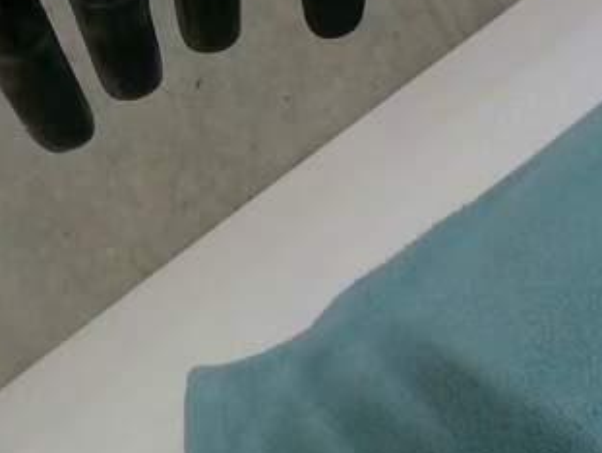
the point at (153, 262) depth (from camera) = 643 millimetres
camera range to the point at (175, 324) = 524 millimetres
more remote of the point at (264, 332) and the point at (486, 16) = the point at (486, 16)
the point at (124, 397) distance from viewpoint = 466 millimetres
